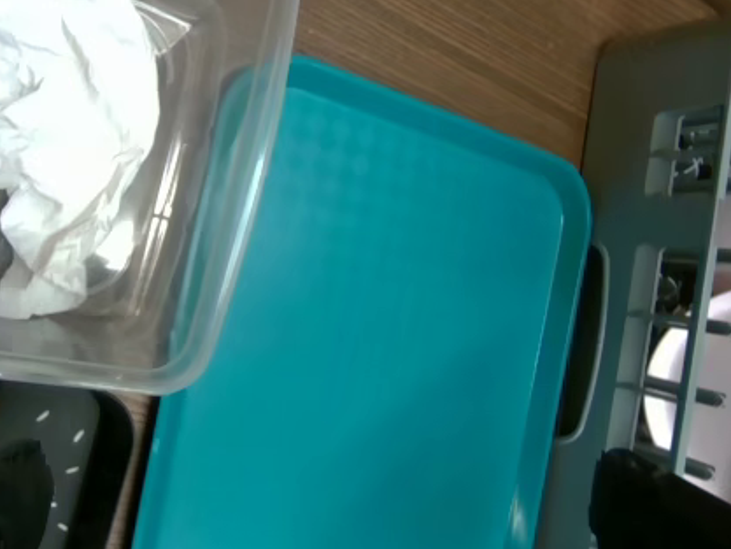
Query: Out of the point at x=332, y=137 and the point at x=540, y=97, which is closer in?
Result: the point at x=332, y=137
Query: Could you estimate how far the point at x=656, y=525 is from the camera?
Result: 81mm
Query: depth of the point at x=48, y=393
Result: 267mm
Query: Give the 3D distance separating the point at x=716, y=39 and the point at x=48, y=393.
Result: 469mm
